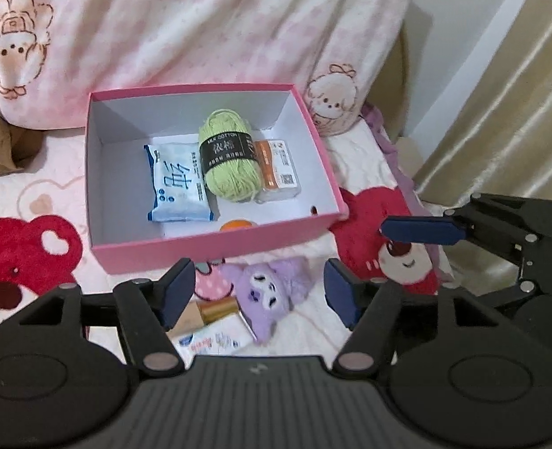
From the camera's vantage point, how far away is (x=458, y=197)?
77.5 centimetres

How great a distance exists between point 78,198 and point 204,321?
0.769 ft

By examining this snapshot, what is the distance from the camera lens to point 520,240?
0.15 metres

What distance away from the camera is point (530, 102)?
1.740ft

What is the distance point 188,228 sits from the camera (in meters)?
0.42

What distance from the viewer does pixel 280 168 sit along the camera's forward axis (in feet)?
1.53

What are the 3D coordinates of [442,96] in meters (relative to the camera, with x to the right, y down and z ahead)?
(0.527, -0.383, 0.888)

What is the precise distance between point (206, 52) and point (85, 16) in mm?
168

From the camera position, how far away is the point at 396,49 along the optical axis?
627 millimetres

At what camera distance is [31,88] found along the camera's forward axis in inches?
12.02

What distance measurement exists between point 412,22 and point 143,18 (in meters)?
0.62

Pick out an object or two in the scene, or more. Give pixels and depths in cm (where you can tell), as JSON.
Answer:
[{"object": "yarn", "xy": [228, 166], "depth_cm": 40.2}, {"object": "orange ball", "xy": [237, 225]}, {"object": "box", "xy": [208, 248], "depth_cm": 36.0}]

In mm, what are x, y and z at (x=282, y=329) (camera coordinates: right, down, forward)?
(9, 133, 407)

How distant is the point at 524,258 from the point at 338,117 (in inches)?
17.25

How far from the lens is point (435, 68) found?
2.580ft

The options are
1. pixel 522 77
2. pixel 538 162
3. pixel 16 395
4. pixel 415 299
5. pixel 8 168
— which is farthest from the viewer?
pixel 538 162

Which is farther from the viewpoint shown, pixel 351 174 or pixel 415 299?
pixel 351 174

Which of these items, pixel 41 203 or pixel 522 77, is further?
pixel 522 77
